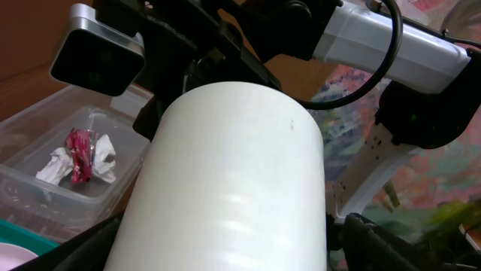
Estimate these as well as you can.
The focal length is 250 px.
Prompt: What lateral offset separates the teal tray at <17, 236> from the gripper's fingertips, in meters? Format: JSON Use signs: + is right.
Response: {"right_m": -0.312}

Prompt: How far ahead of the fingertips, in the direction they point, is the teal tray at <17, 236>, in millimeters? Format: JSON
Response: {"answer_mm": 171}

